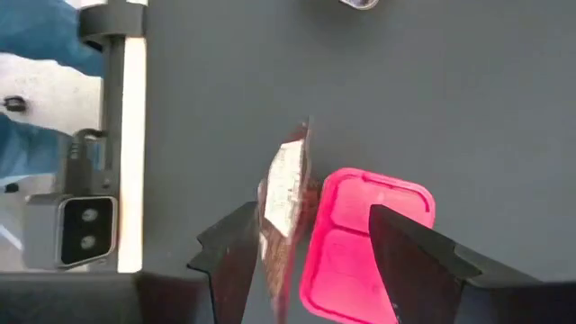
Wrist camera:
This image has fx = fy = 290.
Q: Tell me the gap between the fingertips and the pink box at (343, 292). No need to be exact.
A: around 4 cm
